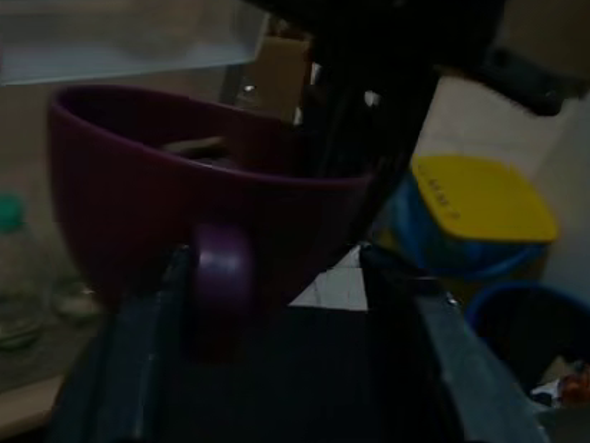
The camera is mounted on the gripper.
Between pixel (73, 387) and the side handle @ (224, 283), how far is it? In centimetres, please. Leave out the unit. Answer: 4
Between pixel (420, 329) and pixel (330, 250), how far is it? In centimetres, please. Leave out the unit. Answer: 8
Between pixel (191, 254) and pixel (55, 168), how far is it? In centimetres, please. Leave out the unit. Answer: 6
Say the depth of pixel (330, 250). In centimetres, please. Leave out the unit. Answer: 16
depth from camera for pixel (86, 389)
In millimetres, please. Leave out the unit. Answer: 70
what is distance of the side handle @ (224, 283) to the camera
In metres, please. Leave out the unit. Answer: 0.11
